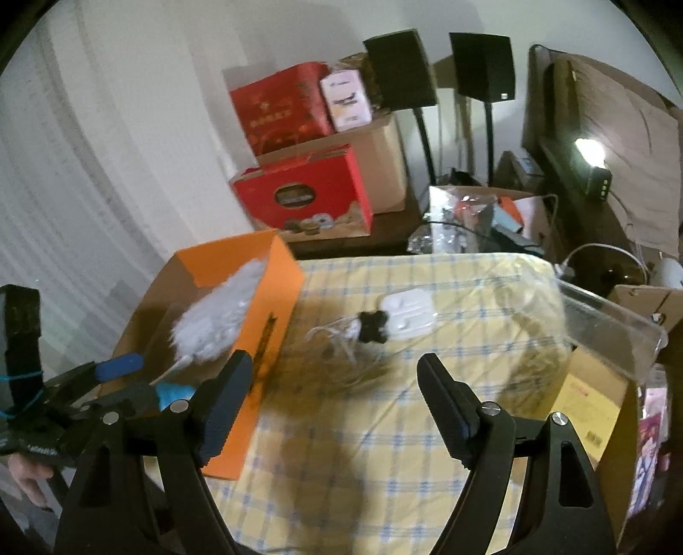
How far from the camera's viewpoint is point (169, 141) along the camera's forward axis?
396mm

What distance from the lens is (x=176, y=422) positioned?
61 mm

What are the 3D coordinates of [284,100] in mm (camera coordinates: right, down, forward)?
(-122, -444, 519)

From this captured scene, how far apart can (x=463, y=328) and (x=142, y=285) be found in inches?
23.68

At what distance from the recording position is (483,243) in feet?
1.727

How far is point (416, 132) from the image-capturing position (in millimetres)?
817

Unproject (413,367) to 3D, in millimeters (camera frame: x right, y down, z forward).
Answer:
(83, 88, 257)

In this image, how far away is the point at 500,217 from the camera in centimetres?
53.9

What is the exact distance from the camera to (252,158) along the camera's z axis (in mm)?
653

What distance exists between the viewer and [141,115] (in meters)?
0.320

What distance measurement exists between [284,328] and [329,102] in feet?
1.862

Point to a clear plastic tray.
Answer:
(611,325)

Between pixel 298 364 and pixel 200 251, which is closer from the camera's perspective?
pixel 298 364

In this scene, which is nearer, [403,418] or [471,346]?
[403,418]

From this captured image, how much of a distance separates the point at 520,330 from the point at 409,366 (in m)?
0.135

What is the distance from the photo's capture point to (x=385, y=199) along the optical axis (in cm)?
70.3

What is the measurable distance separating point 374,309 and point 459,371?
5.08 inches

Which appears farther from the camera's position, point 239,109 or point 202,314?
point 239,109
